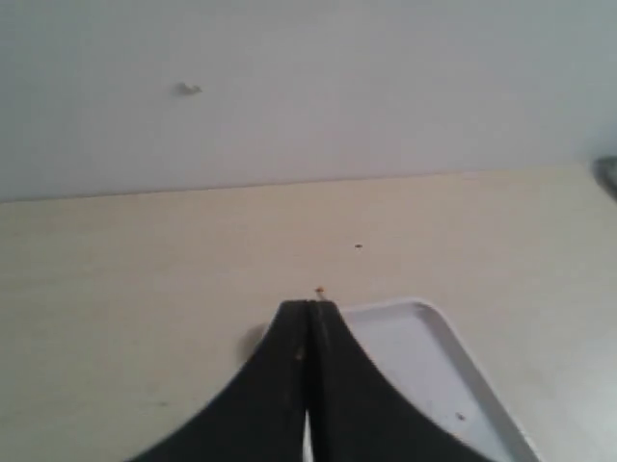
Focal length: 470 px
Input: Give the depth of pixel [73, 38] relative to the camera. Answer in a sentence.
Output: Pixel [73, 38] lies at roughly 37.1 centimetres from the camera.
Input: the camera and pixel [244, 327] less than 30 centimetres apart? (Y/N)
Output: N
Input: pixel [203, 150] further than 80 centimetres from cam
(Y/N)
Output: N
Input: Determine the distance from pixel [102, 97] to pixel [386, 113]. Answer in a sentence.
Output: The direct distance between pixel [102, 97] and pixel [386, 113] works out to 31.4 centimetres.
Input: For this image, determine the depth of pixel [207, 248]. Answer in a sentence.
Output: Looking through the camera, pixel [207, 248] is about 47.6 centimetres away.
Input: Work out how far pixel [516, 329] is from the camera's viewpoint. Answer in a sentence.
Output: Pixel [516, 329] lies at roughly 50.6 centimetres from the camera.
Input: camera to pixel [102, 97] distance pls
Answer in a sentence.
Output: Pixel [102, 97] is at a depth of 41.6 centimetres.
